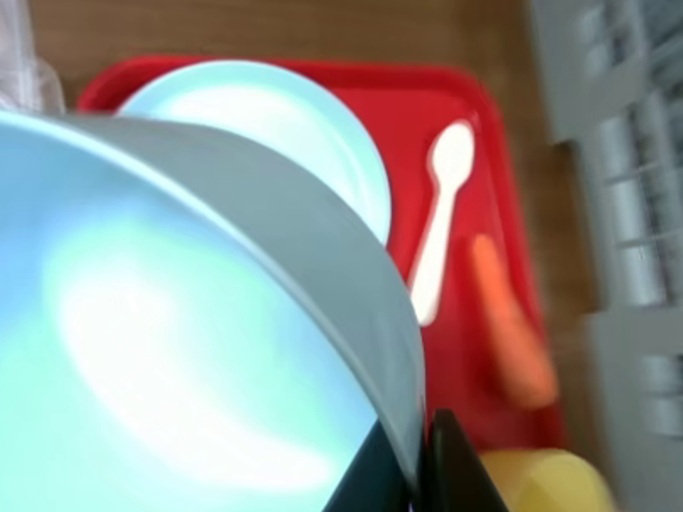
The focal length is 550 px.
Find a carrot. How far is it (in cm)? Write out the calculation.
Pixel: (526, 367)
Endpoints: (481, 236), (538, 407)
Size in the image = √((538 − 481)² + (407 − 236)²) = 180 px
Real size ≈ 13.0 cm
Distance = focal length × real size / size in the image = 550 × 13.0 / 180 = 39.7 cm
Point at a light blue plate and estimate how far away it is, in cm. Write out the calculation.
Pixel: (246, 97)
Endpoints: (169, 74), (386, 181)
Size in the image = √((386 − 169)² + (181 − 74)²) = 242 px
Real size ≈ 15.7 cm
Distance = focal length × real size / size in the image = 550 × 15.7 / 242 = 35.7 cm
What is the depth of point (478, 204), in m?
0.442
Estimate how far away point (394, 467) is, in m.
0.071
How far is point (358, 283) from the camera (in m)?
0.087
